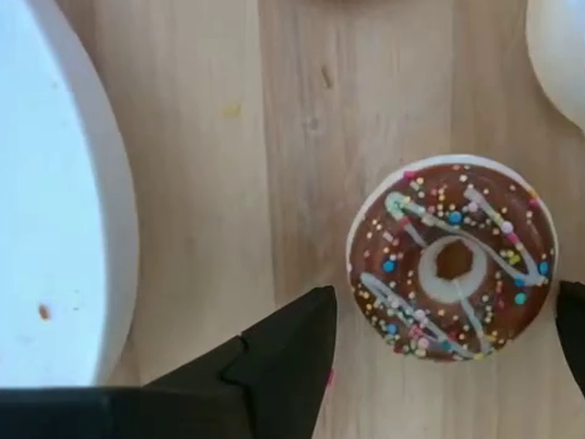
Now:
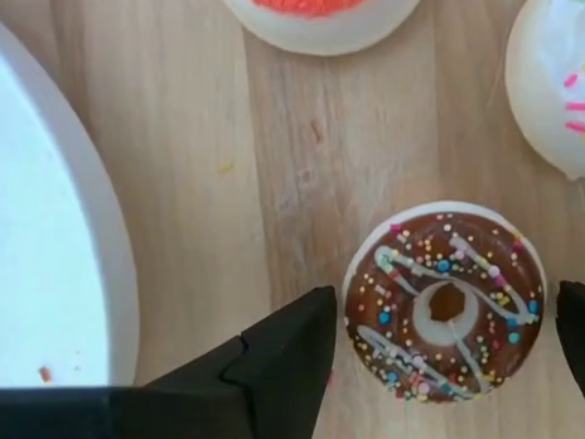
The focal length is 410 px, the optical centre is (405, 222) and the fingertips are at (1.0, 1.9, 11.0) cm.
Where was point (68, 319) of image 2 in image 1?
[68, 259]
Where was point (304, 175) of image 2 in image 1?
[312, 122]
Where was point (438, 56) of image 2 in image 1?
[457, 3]
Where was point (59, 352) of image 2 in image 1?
[59, 293]
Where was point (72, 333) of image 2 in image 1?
[72, 273]
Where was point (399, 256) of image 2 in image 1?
[411, 203]
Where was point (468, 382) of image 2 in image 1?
[469, 341]
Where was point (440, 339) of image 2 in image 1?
[444, 296]
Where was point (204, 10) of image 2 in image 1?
out of view
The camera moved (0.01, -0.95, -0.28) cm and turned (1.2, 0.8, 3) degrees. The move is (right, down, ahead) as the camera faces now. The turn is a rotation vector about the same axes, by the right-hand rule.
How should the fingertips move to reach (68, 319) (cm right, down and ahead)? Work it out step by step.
Match in image 1: (68, 259)
Lens distortion: small
Corrected for the turn = (68, 259) rotated by (-1.2, -0.8, -3) degrees = (60, 286)
Parallax in y = 286 - 319 = -33 px
Pixels from centre = 286 - 222 = 64 px
Depth = (focal length × move down - pixels from centre × move ahead) / parallax = (410 × (-0.95) - 64 × (-0.28)) / (-33) = (-389.5 - (-17.92)) / (-33) = -371.58 / (-33) = 11.3 cm
Right of the camera = (x - centre x) × depth / focal length = (68 - 405) × 11.3 / 410 = -9.3 cm
Down from the camera = (y - centre y) × depth / focal length = (319 - 222) × 11.3 / 410 = 2.7 cm
From the fingertips = (right, down, depth) - fingertips = (-9.3, 2.7, 11.3) - (1.0, 1.9, 11.0) = (-10.3, 0.8, 0.3) cm
Would the fingertips close on that exact spot? no
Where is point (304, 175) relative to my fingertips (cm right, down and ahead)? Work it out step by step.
Match in image 1: (312, 122)
Lens distortion: small
Corrected for the turn = (312, 122) rotated by (-1.2, -0.8, -3) degrees = (302, 136)
Parallax in y = 136 - 175 = -39 px
Pixels from centre = 136 - 222 = -86 px
Depth = (focal length × move down - pixels from centre × move ahead) / parallax = (410 × (-0.95) - (-86) × (-0.28)) / (-39) = (-389.5 - 24.08) / (-39) = -413.58 / (-39) = 10.6 cm
Right of the camera = (x - centre x) × depth / focal length = (304 - 405) × 10.6 / 410 = -2.6 cm
Down from the camera = (y - centre y) × depth / focal length = (175 - 222) × 10.6 / 410 = -1.2 cm
From the fingertips = (right, down, depth) - fingertips = (-2.6, -1.2, 10.6) - (1.0, 1.9, 11.0) = (-3.6, -3.1, -0.4) cm
Would the fingertips close on that exact spot? no
